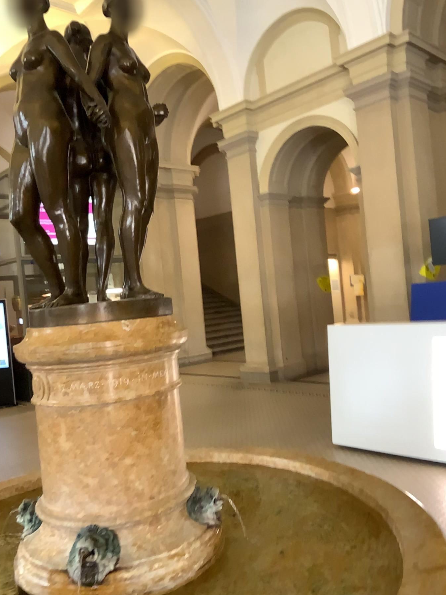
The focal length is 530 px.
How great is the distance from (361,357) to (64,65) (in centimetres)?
377

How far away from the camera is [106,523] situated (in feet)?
4.88

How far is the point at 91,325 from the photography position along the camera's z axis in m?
1.47

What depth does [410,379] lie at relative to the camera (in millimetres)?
4371

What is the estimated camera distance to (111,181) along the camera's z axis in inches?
65.2

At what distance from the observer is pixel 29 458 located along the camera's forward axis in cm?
259

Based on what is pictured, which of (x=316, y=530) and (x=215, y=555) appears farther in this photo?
(x=316, y=530)

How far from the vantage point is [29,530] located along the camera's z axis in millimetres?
1659

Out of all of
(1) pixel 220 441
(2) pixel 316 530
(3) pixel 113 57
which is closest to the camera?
(3) pixel 113 57

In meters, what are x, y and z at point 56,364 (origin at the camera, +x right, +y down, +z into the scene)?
(-0.46, 0.19, 1.49)

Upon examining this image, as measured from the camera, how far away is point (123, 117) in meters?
1.59

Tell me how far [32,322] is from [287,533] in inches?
44.4

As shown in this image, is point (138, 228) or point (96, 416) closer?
point (96, 416)

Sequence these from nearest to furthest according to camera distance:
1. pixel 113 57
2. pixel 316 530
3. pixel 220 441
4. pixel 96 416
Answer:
pixel 96 416 → pixel 113 57 → pixel 316 530 → pixel 220 441

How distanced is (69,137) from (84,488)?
40.5 inches

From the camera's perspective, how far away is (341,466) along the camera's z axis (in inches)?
86.6

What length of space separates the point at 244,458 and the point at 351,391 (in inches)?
101

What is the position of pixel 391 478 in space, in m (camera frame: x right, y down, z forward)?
(1.35, 1.46, 4.25)

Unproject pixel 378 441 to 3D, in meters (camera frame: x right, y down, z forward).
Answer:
(1.36, 1.26, 4.63)

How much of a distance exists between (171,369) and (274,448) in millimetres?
1115

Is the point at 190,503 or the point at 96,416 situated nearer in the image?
the point at 96,416

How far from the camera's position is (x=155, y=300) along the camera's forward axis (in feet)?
5.21

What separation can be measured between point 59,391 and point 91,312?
24cm
